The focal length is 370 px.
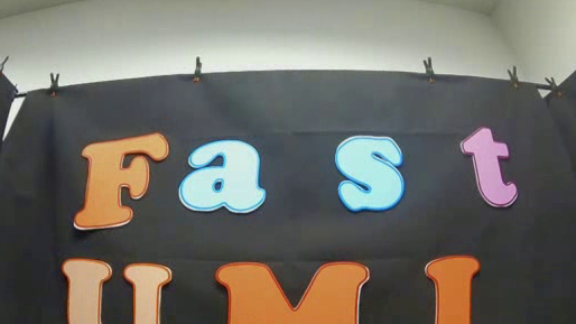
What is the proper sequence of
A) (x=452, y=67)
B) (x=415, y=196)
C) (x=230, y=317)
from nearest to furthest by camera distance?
(x=230, y=317)
(x=415, y=196)
(x=452, y=67)

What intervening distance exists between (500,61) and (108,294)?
10.329ft

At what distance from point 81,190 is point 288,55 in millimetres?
1954

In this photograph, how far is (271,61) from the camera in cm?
249.3

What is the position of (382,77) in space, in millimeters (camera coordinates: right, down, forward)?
(344, -344, 1232)

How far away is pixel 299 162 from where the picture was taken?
3.334 ft

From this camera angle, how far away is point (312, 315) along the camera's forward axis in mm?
741

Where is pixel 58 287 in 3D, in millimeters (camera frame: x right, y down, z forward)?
(-613, 381, 769)

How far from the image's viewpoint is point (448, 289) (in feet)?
2.496

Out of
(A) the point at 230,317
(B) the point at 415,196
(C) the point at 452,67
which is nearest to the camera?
(A) the point at 230,317

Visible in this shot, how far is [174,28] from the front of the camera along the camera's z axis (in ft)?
8.403

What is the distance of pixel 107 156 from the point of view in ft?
3.405

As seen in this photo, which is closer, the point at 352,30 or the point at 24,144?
the point at 24,144

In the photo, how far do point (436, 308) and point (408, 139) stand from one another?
55.5 centimetres

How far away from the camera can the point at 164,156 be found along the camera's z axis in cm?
104.0

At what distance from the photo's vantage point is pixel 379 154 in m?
1.007

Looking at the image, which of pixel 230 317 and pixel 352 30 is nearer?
pixel 230 317

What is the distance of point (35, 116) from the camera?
3.623ft

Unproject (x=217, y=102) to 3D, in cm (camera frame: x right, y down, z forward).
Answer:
(-23.6, -23.3, 119.5)

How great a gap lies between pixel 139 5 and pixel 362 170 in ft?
8.997

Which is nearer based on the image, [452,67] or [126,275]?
[126,275]

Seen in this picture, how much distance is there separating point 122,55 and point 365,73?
6.451 feet

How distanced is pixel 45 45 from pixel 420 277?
3255mm
